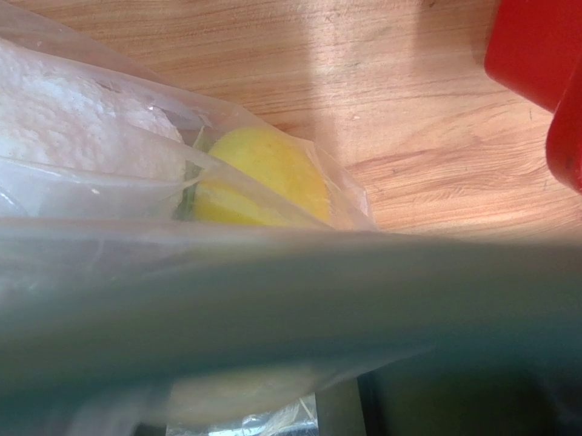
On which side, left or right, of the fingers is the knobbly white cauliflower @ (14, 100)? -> left
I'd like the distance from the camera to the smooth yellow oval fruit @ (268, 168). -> 0.156 metres
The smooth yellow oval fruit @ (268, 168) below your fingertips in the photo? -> no
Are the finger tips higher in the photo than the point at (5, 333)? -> yes
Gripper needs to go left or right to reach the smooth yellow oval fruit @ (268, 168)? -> right
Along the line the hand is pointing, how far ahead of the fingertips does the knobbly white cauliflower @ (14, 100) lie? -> 0.026 metres
